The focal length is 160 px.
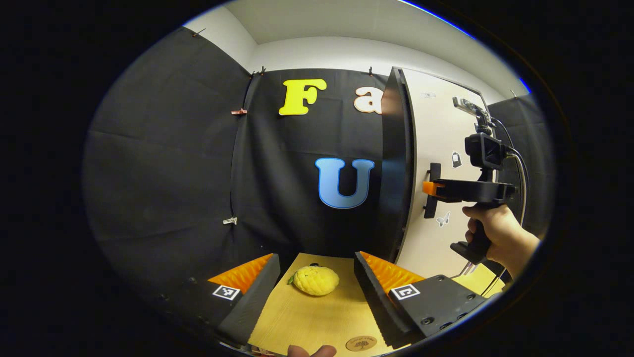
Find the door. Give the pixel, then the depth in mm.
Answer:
(421, 148), 333 mm

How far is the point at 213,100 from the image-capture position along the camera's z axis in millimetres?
592

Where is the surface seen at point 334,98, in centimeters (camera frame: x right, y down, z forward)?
(11.1, -55.9, 83.5)

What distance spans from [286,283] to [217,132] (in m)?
0.909

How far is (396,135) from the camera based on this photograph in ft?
1.428

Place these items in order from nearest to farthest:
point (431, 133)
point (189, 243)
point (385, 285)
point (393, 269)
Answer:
point (385, 285)
point (393, 269)
point (431, 133)
point (189, 243)

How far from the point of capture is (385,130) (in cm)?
59.5

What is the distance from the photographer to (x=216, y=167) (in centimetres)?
70.1

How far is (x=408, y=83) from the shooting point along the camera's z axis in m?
0.327

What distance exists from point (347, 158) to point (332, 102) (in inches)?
15.74

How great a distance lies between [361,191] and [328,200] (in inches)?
7.33

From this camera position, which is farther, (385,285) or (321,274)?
(321,274)

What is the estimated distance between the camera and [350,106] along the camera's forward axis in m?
0.830

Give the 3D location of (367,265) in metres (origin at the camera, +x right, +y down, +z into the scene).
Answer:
(0.043, 0.081, 0.112)

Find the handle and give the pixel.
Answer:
[432,196]

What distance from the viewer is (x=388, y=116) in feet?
1.750

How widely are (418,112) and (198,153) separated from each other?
2.826ft

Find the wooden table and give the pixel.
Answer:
[317, 322]

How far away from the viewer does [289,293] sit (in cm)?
50.3

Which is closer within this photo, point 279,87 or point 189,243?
point 189,243
